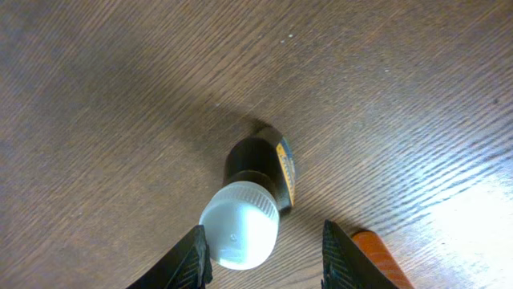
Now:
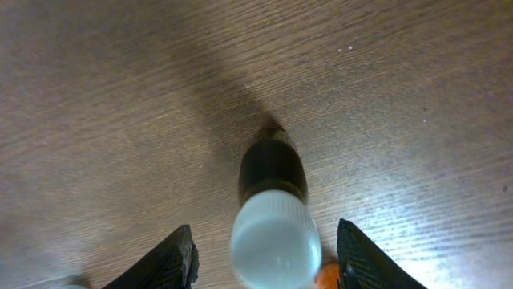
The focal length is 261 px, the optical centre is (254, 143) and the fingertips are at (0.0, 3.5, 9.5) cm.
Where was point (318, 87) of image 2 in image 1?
[278, 80]
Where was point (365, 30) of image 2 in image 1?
[297, 16]
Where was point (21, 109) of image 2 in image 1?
[54, 193]
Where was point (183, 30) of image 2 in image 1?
[150, 80]
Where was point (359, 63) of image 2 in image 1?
[304, 45]
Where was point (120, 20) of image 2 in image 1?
[100, 92]
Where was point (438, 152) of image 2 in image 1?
[413, 93]
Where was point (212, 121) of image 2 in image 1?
[201, 144]
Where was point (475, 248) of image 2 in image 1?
[494, 170]
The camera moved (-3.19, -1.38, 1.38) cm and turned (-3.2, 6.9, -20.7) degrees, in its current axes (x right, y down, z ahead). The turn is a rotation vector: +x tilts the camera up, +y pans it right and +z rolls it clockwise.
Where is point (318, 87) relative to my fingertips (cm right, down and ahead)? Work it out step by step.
Same point in image 1: (278, 80)
Lens distortion: small
Corrected for the turn = (278, 80) rotated by (3.2, -6.9, 20.7) degrees = (271, 72)
Disparity in x = 271 - 318 = -47 px
Pixels from centre = 271 - 254 = 17 px
Depth = (focal length * move right - pixels from centre * move ahead) / disparity = (261 * (-3.19) - 17 * 1.38) / (-47) = (-832.59 - 23.46) / (-47) = -856.05 / (-47) = 18.2 cm
Right of the camera = (x - centre x) * depth / focal length = (318 - 254) * 18.2 / 261 = 4.5 cm
Down from the camera = (y - centre y) * depth / focal length = (87 - 143) * 18.2 / 261 = -3.9 cm
Offset = (right, down, depth) - fingertips = (4.5, -3.9, 18.2) - (0.0, 3.5, 9.5) = (4.5, -7.4, 8.7) cm
Between the fingers? no
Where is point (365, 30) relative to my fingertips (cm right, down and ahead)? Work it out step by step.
Same point in image 1: (297, 16)
Lens distortion: small
Corrected for the turn = (297, 16) rotated by (3.2, -6.9, 20.7) degrees = (311, 19)
Disparity in x = 311 - 365 = -54 px
Pixels from centre = 311 - 254 = 57 px
Depth = (focal length * move right - pixels from centre * move ahead) / disparity = (261 * (-3.19) - 57 * 1.38) / (-54) = (-832.59 - 78.66) / (-54) = -911.25 / (-54) = 16.9 cm
Right of the camera = (x - centre x) * depth / focal length = (365 - 254) * 16.9 / 261 = 7.2 cm
Down from the camera = (y - centre y) * depth / focal length = (30 - 143) * 16.9 / 261 = -7.3 cm
Offset = (right, down, depth) - fingertips = (7.2, -7.3, 16.9) - (0.0, 3.5, 9.5) = (7.2, -10.8, 7.4) cm
Between the fingers? no
